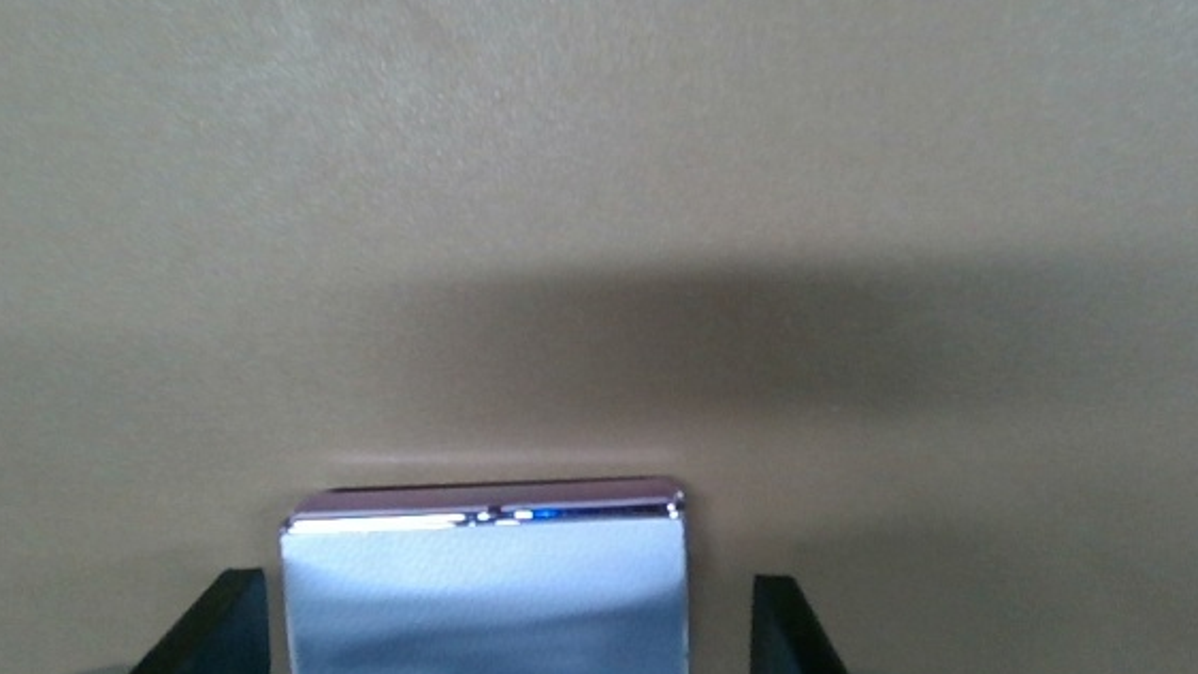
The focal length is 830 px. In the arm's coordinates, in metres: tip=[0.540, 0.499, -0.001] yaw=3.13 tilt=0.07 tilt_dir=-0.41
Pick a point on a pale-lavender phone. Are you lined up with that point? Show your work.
Pale-lavender phone: pixel (487, 636)
Going straight down, the gripper lands at: (518, 595)
Offset right in the picture ~ -0.005 m
Offset up in the picture ~ -0.003 m
Picture right, in the arm's axes = (cos(yaw), sin(yaw)) = (cos(3.13), sin(3.13)) = (-1.000, 0.012)
Picture up, in the arm's axes = (-sin(yaw), cos(yaw)) = (-0.012, -1.000)
Move = offset right * picture right + offset up * picture up = -0.005 * (-1.000, 0.012) + (-0.003) * (-0.012, -1.000) = (0.005, 0.003) m
New position = tip + move = (0.540, 0.499) + (0.005, 0.003) = (0.545, 0.502) m
Length of the move = sqrt(0.005**2 + 0.003**2) = 0.006 m
Lined up (within 0.02 m)? 0.006 < 0.02, so yes
